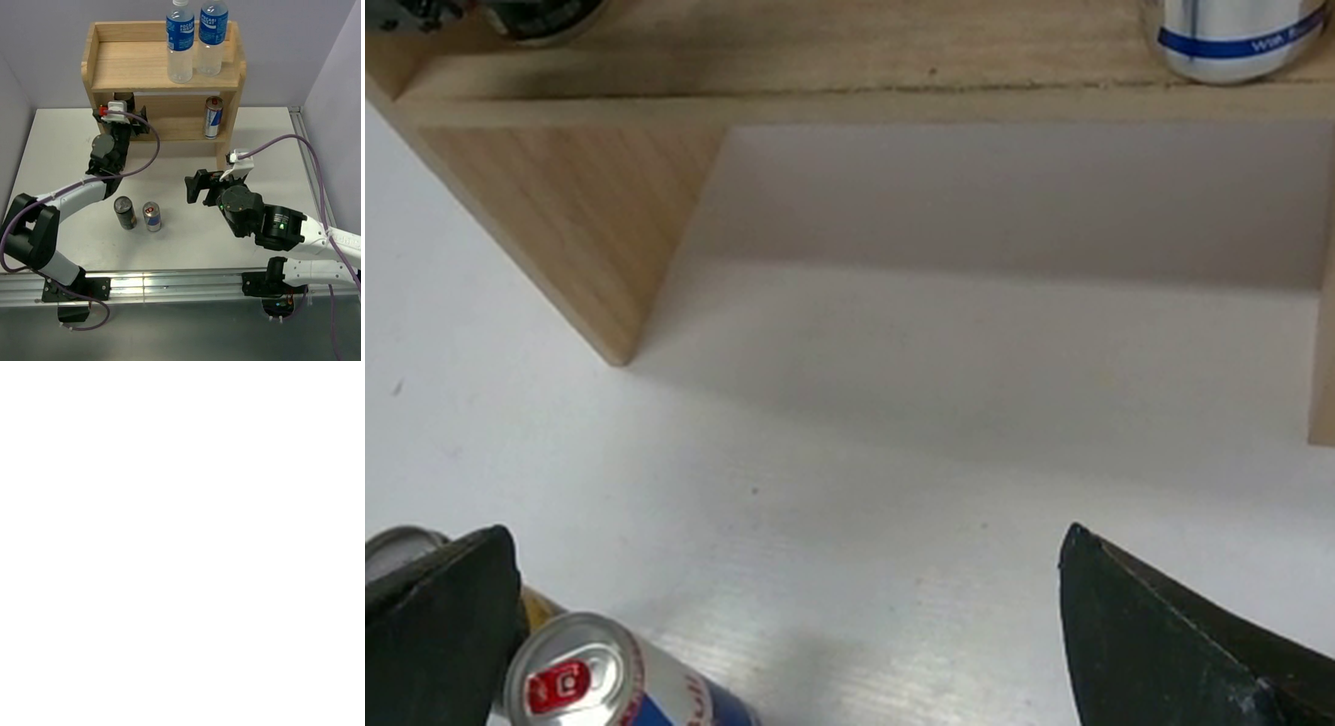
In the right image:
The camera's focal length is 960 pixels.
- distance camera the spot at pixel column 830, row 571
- around 466 mm
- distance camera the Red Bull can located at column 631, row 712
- around 324 mm
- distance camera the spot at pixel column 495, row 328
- around 621 mm
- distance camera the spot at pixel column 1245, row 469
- around 437 mm
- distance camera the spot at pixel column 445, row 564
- around 123 mm
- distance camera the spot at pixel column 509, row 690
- around 333 mm
